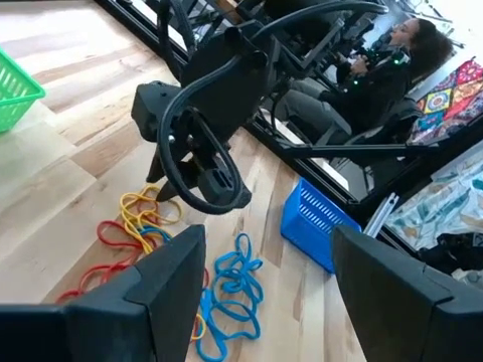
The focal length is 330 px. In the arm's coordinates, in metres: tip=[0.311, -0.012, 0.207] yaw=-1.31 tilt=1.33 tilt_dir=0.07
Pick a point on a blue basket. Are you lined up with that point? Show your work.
Blue basket: pixel (306, 236)
Going straight down, the gripper lands: below the picture
Gap right in the picture ≈ 0.255 m
Gap up in the picture ≈ 0.285 m
Picture right, in the arm's axes = (cos(yaw), sin(yaw)) = (cos(-1.31), sin(-1.31)) = (0.258, -0.966)
Picture up, in the arm's axes = (-sin(yaw), cos(yaw)) = (0.966, 0.258)
Move = gap right × picture right + gap up × picture up = 0.255 × (0.258, -0.966) + 0.285 × (0.966, 0.258) = (0.341, -0.173) m
New position = tip + move = (0.311, -0.012) + (0.341, -0.173) = (0.652, -0.185) m
Distance to move = √(0.341² + (-0.173)²) = 0.382 m
Lined up (within 0.02 m)? 0.382 ≥ 0.02, so no
